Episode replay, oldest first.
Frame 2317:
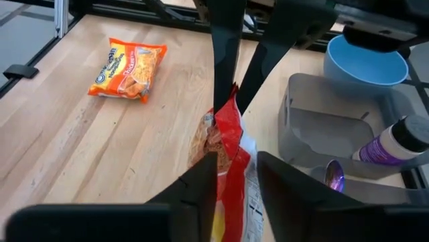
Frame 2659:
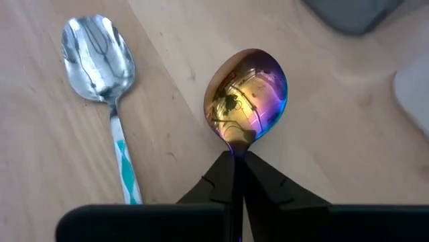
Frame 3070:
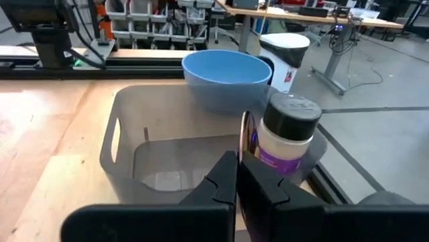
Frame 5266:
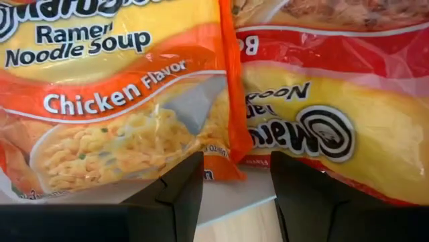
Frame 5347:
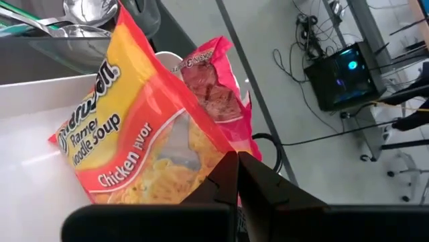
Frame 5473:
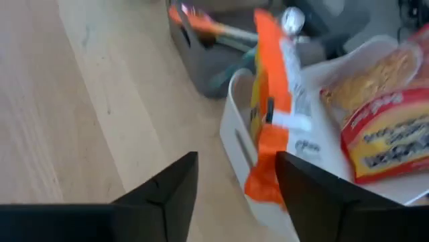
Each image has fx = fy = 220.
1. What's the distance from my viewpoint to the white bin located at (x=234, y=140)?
19.3 centimetres
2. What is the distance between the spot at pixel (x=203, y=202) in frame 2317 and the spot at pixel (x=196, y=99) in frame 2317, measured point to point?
36.8 centimetres
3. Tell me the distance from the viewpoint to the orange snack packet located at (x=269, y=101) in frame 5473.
11.8 centimetres
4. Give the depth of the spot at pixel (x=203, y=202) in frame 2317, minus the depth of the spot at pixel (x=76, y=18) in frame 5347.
-14.3 centimetres
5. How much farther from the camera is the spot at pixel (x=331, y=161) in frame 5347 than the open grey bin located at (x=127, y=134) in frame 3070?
176.8 centimetres
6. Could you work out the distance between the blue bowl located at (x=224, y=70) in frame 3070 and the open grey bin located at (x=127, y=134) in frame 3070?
22.8 centimetres
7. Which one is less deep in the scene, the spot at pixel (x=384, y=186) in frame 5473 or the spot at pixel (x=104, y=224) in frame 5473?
The spot at pixel (x=104, y=224) in frame 5473
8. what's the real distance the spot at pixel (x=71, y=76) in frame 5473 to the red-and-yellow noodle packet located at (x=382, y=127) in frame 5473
31.7 centimetres
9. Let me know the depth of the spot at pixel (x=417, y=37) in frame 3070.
531.3 centimetres
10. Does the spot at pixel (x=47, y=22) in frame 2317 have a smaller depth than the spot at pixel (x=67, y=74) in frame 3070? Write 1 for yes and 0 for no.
0
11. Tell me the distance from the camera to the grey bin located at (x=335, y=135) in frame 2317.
39.5 centimetres
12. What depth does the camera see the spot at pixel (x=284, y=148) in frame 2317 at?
34.5 centimetres
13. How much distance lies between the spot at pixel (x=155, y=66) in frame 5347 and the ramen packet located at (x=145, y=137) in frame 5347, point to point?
3.9 centimetres
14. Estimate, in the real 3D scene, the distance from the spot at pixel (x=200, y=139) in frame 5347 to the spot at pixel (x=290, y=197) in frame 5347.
6.0 centimetres
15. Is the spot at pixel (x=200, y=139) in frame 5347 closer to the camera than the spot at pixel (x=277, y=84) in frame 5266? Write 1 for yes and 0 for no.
0
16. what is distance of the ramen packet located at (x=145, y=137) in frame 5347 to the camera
12.1 centimetres
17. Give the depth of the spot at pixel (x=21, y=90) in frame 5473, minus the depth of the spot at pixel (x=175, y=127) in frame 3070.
-8.4 centimetres
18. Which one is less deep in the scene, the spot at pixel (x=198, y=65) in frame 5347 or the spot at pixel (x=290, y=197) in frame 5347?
The spot at pixel (x=290, y=197) in frame 5347
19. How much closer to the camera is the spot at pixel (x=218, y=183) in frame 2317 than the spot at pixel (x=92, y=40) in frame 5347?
9.2 centimetres
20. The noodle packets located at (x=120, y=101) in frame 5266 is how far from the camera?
10.2 centimetres
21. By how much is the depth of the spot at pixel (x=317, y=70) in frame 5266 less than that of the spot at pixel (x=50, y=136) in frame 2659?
3.3 centimetres
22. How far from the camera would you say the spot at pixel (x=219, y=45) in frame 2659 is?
14.4 centimetres
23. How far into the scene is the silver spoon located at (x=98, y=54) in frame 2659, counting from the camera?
11.7 centimetres
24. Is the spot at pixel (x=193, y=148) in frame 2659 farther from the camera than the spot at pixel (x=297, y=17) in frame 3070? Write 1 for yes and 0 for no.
0
